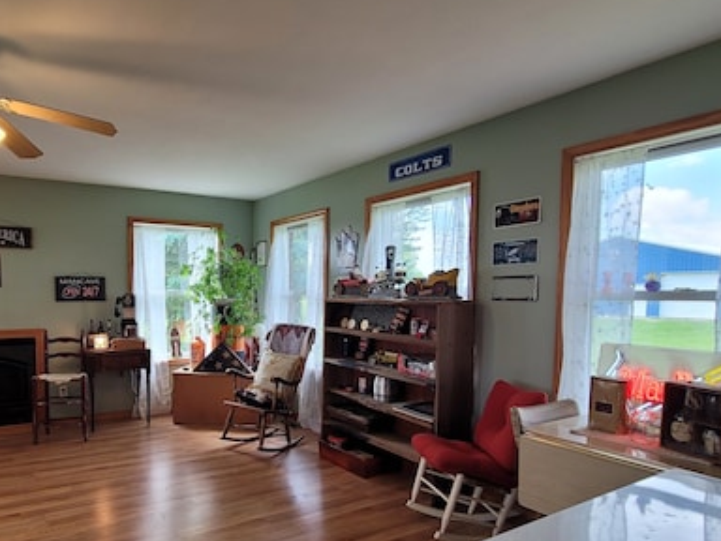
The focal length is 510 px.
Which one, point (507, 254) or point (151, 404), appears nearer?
point (507, 254)

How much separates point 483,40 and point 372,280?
202 cm

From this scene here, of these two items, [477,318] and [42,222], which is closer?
[477,318]

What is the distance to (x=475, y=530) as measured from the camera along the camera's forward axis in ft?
9.21

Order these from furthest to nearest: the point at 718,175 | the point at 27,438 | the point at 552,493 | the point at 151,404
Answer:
the point at 151,404, the point at 27,438, the point at 718,175, the point at 552,493

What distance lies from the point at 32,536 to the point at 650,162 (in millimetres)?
3642

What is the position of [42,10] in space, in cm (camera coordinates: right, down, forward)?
(-124, -100, 191)

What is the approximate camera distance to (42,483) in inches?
117

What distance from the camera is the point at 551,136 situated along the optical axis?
3.17 metres

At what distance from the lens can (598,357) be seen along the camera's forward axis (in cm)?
282

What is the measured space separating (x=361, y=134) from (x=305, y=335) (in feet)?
5.56

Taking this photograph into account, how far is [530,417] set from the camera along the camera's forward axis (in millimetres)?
2437

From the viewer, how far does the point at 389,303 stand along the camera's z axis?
370 centimetres

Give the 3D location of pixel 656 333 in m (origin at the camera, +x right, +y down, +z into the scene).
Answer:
(1.39, 0.33, 2.73)

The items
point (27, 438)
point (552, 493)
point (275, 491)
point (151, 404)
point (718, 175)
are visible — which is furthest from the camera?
point (151, 404)

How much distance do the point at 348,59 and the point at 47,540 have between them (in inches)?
111

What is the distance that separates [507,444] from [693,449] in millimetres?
877

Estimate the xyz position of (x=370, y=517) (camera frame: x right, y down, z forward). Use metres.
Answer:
(0.05, 1.45, 2.86)

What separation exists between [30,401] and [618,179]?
4.85m

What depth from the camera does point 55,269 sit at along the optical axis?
456 cm

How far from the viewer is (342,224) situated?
180 inches

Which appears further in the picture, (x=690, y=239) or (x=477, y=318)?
(x=477, y=318)

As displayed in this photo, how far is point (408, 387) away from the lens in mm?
3802
